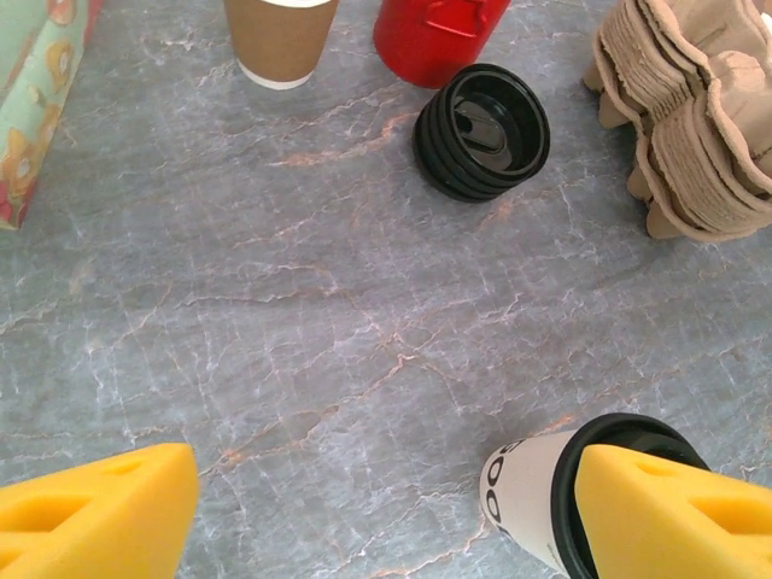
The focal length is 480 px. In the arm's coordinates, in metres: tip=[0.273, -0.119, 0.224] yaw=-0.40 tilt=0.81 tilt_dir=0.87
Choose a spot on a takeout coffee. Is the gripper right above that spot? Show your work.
Takeout coffee: at (525, 489)
Spot straight below the gripper: (288, 451)
Offset right in the image ≈ 0.117 m
Offset up in the image ≈ -0.019 m
Image right, in the arm's axes = (cos(yaw), sin(yaw)) = (cos(-0.40), sin(-0.40)) = (0.921, -0.389)
Image up, in the arm's axes = (-sin(yaw), cos(yaw)) = (0.389, 0.921)
Move = offset right × image right + offset up × image up = 0.117 × (0.921, -0.389) + (-0.019) × (0.389, 0.921) = (0.100, -0.063) m
New position = tip + move = (0.273, -0.119) + (0.100, -0.063) = (0.373, -0.182) m
Length of the move = √(0.100² + (-0.063)²) = 0.118 m
Lined up (within 0.02 m)? 0.118 ≥ 0.02, so no
